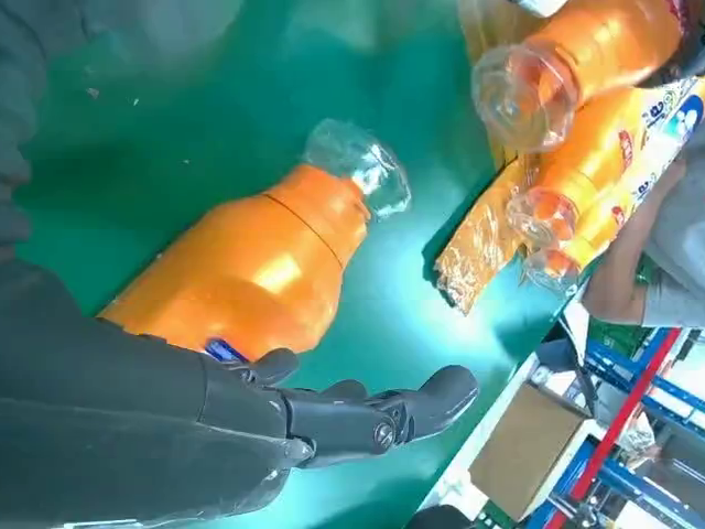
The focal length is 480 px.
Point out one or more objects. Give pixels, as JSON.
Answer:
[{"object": "bottle", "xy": [239, 265]}]

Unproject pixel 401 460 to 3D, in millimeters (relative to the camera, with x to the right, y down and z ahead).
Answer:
(66, 261, 633)

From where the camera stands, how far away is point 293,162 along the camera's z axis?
27.6 centimetres

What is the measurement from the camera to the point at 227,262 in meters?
0.196

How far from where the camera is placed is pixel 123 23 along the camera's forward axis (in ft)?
0.595

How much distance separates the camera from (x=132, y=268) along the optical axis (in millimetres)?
238

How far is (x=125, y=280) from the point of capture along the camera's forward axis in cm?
23.8

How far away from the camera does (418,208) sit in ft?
1.288

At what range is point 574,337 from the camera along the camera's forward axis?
0.894 meters

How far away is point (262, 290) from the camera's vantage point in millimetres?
199
